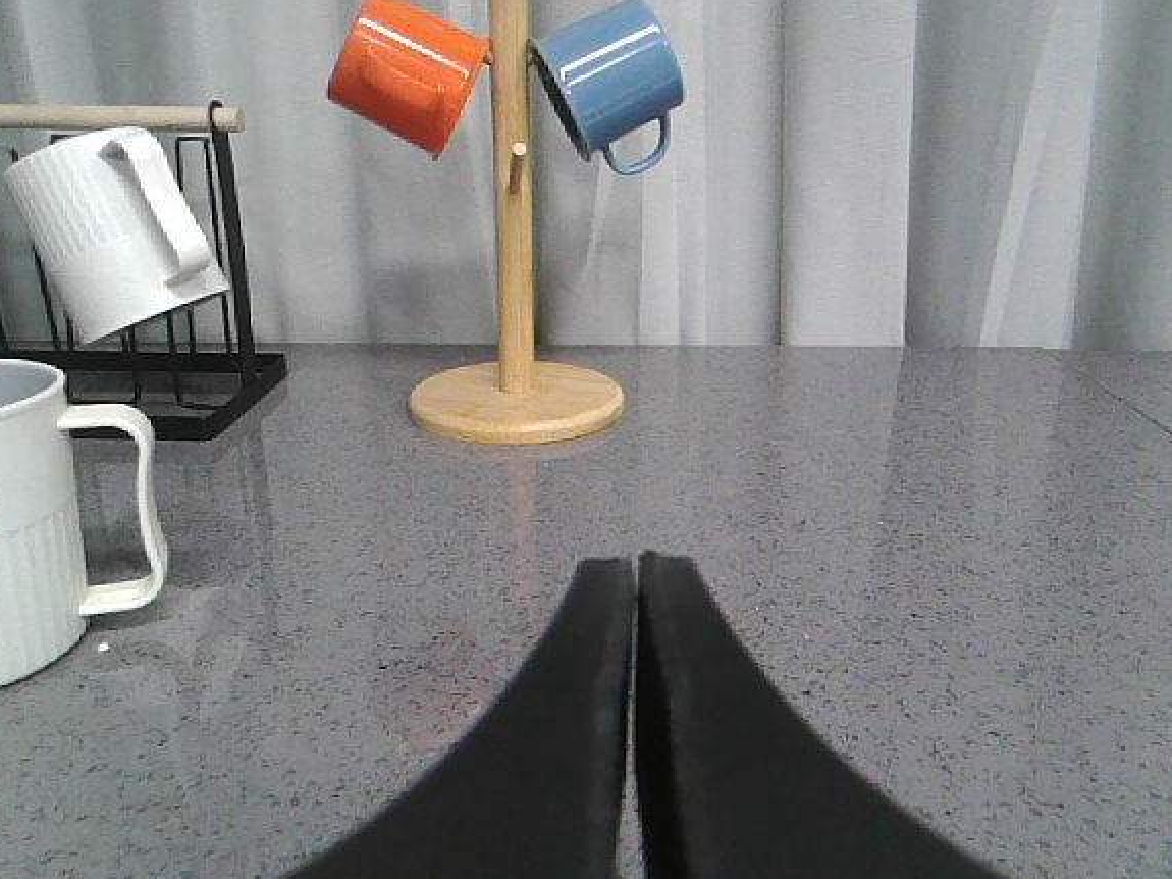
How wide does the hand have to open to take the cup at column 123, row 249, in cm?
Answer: Approximately 7.7 cm.
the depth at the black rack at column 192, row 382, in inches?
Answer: Close to 25.7 in.
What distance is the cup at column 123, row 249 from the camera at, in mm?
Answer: 534 mm from the camera.
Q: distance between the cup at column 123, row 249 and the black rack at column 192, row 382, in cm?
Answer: It's about 13.8 cm.
